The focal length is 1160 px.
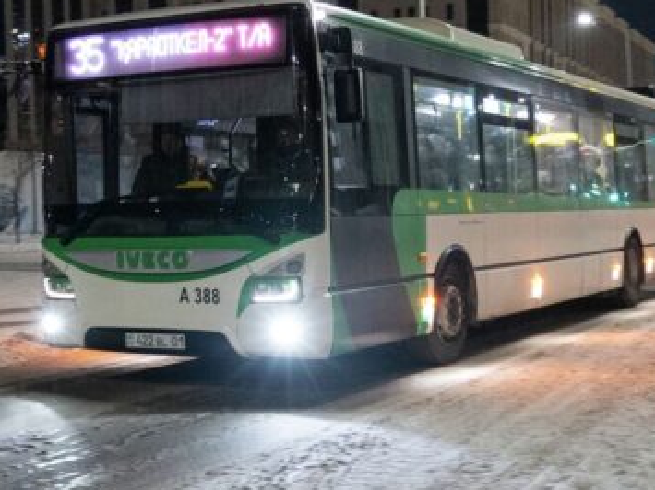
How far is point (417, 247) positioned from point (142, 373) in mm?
2891

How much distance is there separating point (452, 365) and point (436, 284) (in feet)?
2.60

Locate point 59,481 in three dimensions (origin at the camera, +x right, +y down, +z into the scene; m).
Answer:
(-1.54, 1.37, 6.59)

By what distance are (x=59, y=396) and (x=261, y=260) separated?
2.19 m

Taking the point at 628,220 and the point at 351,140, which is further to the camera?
the point at 628,220

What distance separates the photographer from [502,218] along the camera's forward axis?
12.6 meters

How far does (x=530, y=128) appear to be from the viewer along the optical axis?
13768 millimetres

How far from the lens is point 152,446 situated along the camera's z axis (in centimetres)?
757

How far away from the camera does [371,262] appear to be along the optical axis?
9850 mm

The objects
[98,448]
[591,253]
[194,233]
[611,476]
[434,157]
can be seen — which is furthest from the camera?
[591,253]

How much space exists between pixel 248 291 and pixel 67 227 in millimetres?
1893

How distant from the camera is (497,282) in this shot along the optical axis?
492 inches

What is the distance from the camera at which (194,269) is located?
30.7ft

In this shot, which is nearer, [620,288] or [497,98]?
[497,98]

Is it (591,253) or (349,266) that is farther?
(591,253)

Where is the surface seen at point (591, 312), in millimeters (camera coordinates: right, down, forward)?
(3743, 961, 16542)

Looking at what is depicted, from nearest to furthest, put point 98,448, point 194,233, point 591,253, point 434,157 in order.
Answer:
1. point 98,448
2. point 194,233
3. point 434,157
4. point 591,253

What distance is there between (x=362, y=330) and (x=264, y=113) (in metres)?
1.99

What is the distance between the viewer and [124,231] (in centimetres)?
972

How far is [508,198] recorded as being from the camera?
1283 cm

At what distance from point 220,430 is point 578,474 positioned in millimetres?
2741

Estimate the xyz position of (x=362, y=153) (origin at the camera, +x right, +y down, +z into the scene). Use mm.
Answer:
(295, -775, 9864)

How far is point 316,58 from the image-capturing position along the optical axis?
9.30 meters
